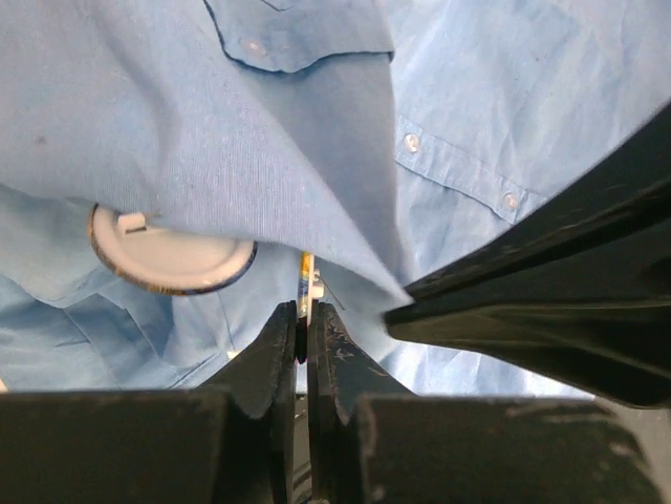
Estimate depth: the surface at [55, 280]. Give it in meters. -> 0.176 m.
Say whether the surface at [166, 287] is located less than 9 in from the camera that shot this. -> Yep.
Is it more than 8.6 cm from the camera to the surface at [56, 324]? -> Yep.
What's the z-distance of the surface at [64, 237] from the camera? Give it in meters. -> 0.163 m.
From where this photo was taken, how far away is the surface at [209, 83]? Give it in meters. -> 0.115 m.
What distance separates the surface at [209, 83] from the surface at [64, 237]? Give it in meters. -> 0.092 m.
